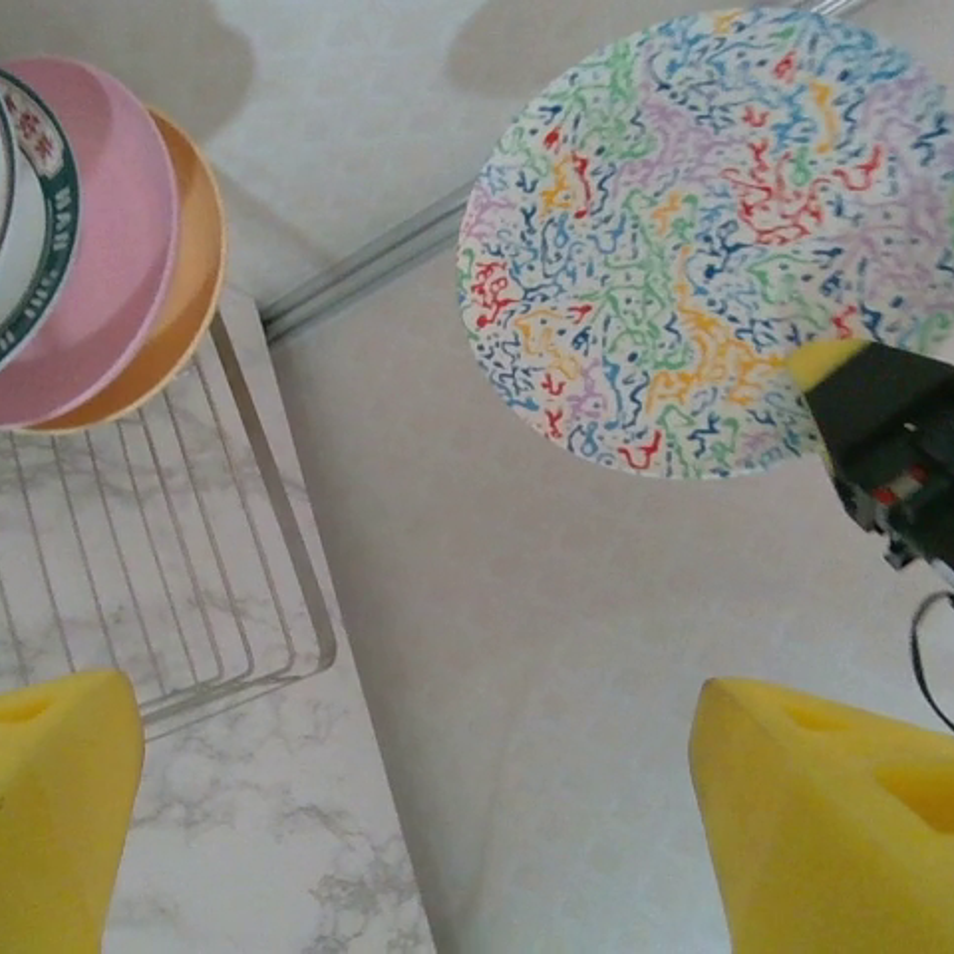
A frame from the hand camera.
The rack located at (32, 577) is the goal: which vertical direction on screen gets the lifted plate located at (710, 239) there?
Answer: down
Which lateral side of the lifted plate located at (710, 239), as seen in the photo, are the fingertips on?
Answer: left
Horizontal direction for moving the rack located at (32, 577) to the lifted plate located at (710, 239)? (left/right)
Answer: right
